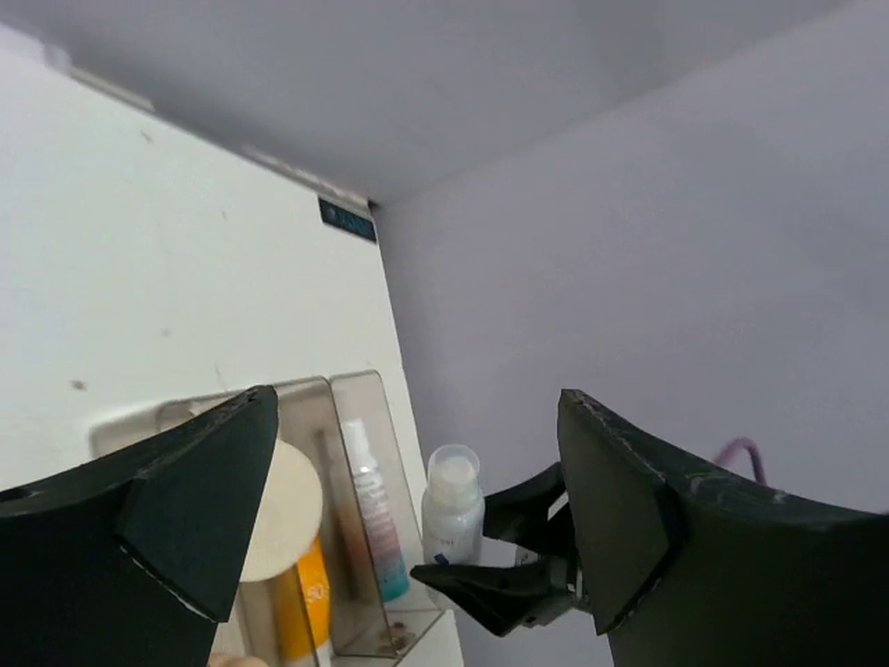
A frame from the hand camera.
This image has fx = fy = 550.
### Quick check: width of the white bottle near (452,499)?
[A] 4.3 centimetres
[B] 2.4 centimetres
A

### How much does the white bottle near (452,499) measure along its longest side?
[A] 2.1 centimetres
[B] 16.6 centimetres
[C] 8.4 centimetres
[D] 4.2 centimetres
C

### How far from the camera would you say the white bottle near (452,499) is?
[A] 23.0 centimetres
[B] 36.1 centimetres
B

